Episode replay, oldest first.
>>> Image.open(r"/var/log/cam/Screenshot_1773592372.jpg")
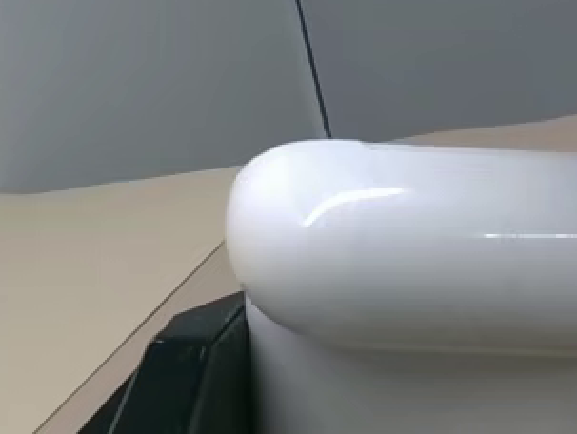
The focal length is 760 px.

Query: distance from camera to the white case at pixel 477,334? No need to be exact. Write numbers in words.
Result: seven centimetres
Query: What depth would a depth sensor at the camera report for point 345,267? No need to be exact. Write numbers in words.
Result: seven centimetres
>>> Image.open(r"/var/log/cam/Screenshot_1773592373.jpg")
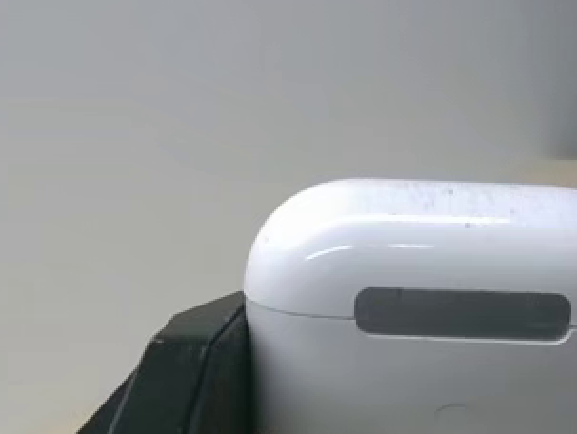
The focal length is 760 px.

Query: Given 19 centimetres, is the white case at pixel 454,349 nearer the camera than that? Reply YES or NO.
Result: YES
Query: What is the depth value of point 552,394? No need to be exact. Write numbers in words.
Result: eight centimetres
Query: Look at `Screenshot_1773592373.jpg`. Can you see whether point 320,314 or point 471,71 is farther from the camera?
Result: point 471,71
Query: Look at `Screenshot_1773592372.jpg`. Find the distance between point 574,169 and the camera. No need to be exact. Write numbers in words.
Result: seven centimetres
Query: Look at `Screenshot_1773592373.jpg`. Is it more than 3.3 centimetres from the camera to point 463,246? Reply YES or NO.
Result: YES
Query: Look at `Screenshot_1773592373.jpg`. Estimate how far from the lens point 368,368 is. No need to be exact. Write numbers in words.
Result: eight centimetres
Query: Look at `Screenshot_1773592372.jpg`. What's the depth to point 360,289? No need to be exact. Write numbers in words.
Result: seven centimetres
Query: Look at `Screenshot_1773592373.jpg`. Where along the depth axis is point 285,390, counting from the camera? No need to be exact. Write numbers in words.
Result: nine centimetres
